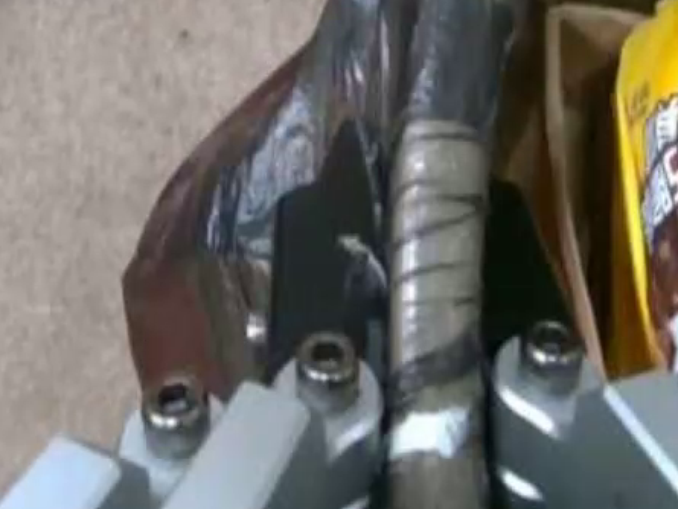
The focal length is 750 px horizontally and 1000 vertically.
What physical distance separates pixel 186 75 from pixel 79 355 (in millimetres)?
161

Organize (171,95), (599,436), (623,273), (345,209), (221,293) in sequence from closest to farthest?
(599,436), (345,209), (221,293), (623,273), (171,95)

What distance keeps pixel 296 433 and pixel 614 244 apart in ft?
0.524

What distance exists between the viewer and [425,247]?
0.096 m

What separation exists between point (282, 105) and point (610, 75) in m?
0.123

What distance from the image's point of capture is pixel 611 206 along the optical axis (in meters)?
0.220

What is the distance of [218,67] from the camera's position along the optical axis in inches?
19.10

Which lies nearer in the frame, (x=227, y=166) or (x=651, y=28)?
(x=227, y=166)

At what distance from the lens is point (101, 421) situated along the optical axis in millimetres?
380

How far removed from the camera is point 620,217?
0.706 ft

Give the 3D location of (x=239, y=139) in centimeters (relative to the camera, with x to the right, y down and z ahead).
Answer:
(-2.1, -1.9, 15.7)

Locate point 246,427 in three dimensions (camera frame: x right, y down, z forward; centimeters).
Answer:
(-1.0, 1.4, 8.2)

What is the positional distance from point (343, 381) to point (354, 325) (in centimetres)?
1.3

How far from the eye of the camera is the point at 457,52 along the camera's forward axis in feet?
0.329

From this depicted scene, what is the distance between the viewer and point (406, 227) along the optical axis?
0.321 ft

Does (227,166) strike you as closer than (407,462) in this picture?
No

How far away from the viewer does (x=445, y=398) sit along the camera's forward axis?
9.4 cm

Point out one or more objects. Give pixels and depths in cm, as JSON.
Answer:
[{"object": "paper bag", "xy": [570, 131], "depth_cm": 22.4}]
